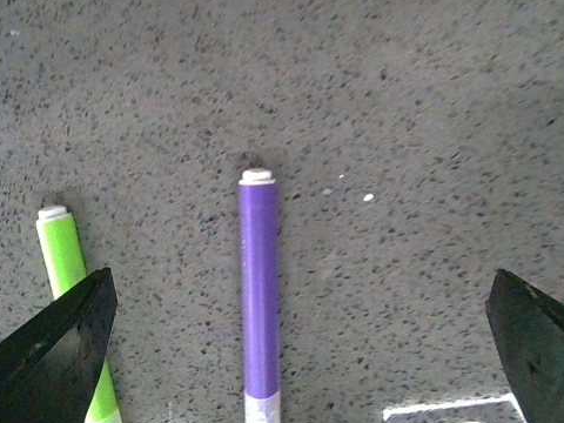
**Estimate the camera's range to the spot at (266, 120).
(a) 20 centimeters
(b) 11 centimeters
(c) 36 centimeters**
a

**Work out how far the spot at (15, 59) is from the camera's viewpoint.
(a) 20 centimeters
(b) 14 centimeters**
a

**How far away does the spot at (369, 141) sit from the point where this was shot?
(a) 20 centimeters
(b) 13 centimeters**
a

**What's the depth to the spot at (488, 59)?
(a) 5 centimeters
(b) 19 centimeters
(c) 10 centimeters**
b

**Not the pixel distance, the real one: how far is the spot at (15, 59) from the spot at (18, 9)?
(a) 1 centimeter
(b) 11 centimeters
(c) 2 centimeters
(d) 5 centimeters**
c

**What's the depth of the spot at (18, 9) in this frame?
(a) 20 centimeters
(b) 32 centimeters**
a

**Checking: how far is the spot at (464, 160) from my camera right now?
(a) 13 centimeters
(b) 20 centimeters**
b

